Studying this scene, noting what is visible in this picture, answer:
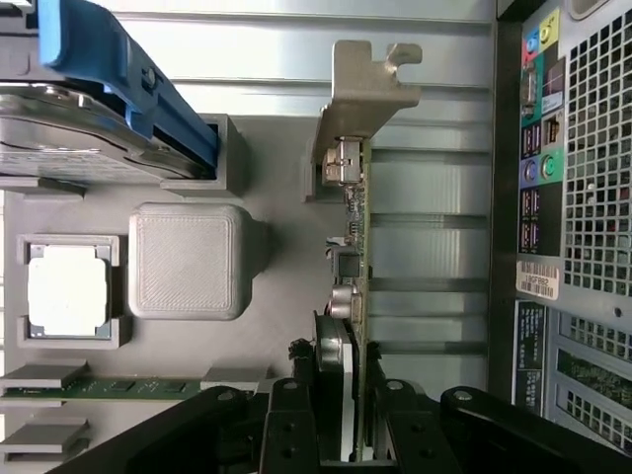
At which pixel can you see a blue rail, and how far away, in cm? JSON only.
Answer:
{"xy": [129, 79], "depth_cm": 9.2}

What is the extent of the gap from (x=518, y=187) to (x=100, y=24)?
215 millimetres

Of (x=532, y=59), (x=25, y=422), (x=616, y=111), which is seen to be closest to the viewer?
(x=616, y=111)

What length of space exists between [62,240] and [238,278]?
0.574 ft

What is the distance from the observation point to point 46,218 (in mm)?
229

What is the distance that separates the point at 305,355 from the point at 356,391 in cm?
2.2

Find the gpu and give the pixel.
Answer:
[356,247]

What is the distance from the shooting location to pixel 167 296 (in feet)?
0.301

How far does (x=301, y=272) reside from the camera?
0.769 feet

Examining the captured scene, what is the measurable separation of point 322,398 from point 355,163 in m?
0.079

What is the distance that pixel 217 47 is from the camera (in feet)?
0.765

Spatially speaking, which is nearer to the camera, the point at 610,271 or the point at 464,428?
the point at 464,428

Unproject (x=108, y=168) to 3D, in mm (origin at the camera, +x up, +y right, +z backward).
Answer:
(31, -88, -164)

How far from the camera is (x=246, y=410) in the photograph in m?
0.101

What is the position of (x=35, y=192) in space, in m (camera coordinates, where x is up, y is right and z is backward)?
(0.027, -0.154, -0.211)

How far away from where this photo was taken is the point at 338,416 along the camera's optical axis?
5.02 inches

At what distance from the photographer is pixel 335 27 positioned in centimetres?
23.4

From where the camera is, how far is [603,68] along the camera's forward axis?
16.0 centimetres

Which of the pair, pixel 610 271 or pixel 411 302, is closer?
pixel 610 271
